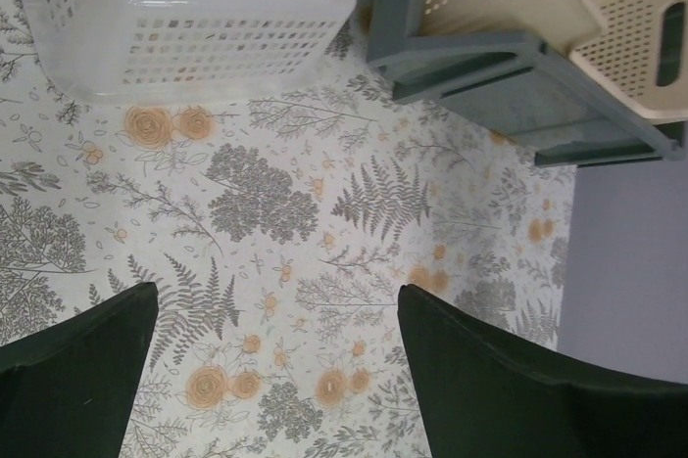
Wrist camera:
Prompt: Where's the floral cloth near (298, 200) relative to the claw, left or right?
Response: right

Prompt: Looking at the image, how far left or right of the fingertips is the basket near (145, 51)?
Response: left by 93 millimeters

Prompt: How far must the end effector move forward until its tips are level with the floral cloth near (298, 200)?
Response: 224 millimeters

Prompt: How far does the arm still need to advance before the fingertips are even with the basket near (145, 51)?
Response: 200 millimeters

